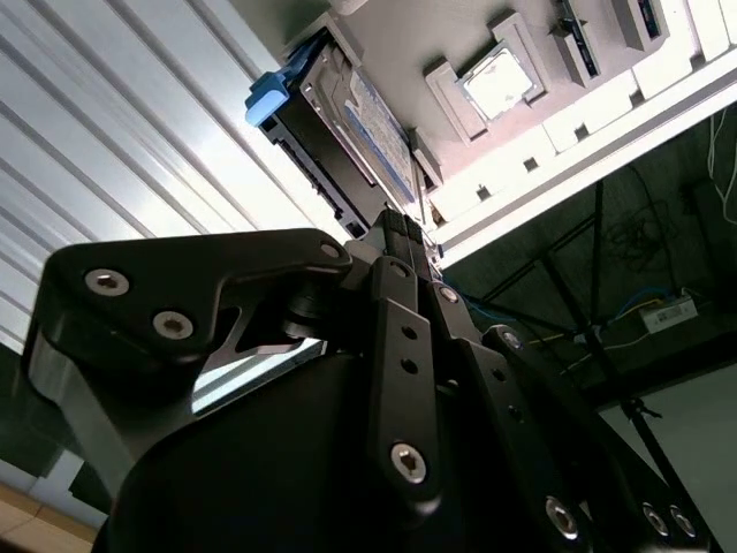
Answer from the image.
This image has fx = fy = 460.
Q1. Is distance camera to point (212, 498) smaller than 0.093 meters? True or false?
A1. true

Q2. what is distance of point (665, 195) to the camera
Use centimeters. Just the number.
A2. 123.3

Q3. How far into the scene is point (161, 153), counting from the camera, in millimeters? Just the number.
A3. 335

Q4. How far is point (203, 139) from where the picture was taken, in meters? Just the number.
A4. 0.328

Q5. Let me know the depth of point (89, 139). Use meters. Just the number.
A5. 0.329

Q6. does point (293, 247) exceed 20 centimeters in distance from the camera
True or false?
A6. false

